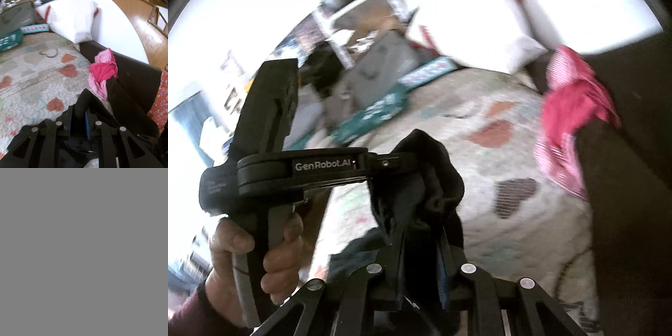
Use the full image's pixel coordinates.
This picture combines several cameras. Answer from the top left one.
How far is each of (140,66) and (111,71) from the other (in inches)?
6.43

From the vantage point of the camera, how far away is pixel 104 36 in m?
0.506

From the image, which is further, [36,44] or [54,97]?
[36,44]

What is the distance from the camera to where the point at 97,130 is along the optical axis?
0.069m

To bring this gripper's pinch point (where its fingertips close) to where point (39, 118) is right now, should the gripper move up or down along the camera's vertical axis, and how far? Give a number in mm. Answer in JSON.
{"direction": "down", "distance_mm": 75}

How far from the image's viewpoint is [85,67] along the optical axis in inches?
16.93

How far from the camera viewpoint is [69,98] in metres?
0.303

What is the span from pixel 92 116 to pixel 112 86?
28.0 cm

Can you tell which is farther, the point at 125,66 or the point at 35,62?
the point at 125,66

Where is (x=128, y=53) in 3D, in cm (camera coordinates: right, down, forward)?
(27.8, -18.9, 40.9)

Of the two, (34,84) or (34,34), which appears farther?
(34,34)

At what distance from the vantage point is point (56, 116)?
9.54 inches

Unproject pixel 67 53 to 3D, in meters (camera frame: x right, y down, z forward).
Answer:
(-0.099, -0.189, 0.462)

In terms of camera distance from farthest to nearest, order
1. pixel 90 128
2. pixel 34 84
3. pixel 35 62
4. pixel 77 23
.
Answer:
pixel 77 23 → pixel 35 62 → pixel 34 84 → pixel 90 128

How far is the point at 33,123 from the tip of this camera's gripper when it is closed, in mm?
186

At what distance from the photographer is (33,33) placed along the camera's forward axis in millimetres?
383

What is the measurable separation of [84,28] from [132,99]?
1.590ft

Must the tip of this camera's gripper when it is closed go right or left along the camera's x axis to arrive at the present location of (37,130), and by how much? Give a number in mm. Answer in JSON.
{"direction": "left", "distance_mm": 36}

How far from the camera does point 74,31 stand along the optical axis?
41.4cm

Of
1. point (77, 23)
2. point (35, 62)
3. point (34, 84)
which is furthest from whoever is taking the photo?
point (77, 23)

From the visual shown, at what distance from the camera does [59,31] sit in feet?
1.445

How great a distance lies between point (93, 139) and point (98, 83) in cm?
32.6

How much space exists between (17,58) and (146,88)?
27.27 inches

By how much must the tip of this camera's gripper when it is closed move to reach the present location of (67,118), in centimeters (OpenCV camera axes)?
(-0.9, -0.1, -4.7)

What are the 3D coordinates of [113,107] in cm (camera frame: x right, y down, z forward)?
(13.3, 10.5, 32.9)

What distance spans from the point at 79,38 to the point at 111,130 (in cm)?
52.7

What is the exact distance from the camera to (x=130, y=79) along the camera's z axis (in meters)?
0.365
